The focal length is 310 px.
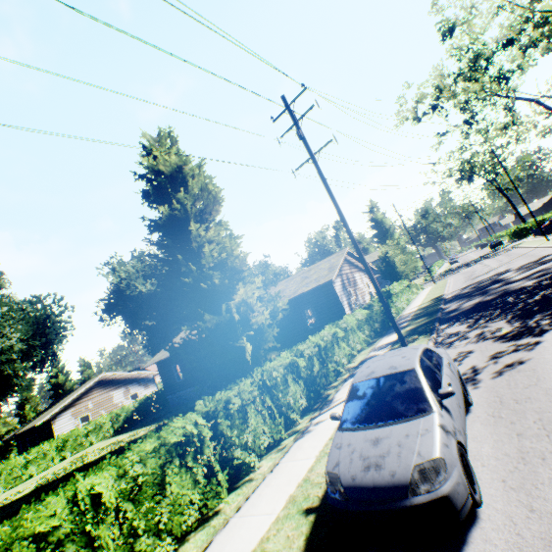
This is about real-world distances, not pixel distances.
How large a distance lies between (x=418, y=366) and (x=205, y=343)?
59.0 ft

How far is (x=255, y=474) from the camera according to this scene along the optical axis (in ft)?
26.6

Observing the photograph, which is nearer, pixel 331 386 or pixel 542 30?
pixel 331 386

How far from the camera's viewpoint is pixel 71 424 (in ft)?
100

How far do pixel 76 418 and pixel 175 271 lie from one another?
21.1 meters

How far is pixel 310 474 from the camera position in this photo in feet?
22.0

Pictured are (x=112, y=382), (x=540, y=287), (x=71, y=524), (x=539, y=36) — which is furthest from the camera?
(x=112, y=382)

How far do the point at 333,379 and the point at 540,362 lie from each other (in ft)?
24.1

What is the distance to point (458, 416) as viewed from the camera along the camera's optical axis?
521 centimetres

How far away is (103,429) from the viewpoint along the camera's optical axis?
2897cm

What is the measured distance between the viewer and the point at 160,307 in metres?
45.9

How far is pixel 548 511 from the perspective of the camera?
3764mm

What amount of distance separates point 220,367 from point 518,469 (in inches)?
712

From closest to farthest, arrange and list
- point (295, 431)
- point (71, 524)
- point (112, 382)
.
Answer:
point (71, 524), point (295, 431), point (112, 382)

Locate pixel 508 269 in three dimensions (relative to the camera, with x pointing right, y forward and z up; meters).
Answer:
(18.83, 25.58, 0.61)

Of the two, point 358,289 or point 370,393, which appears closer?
point 370,393

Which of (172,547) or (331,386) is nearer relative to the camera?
(172,547)

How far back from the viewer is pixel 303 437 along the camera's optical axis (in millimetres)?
8817

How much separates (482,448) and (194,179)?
75.0ft

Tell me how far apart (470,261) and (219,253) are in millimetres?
54686

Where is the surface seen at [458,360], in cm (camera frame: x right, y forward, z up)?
(565, 991, -259)

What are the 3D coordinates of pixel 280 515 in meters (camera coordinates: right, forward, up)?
(0.08, 5.74, -4.20)

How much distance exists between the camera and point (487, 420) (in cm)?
607
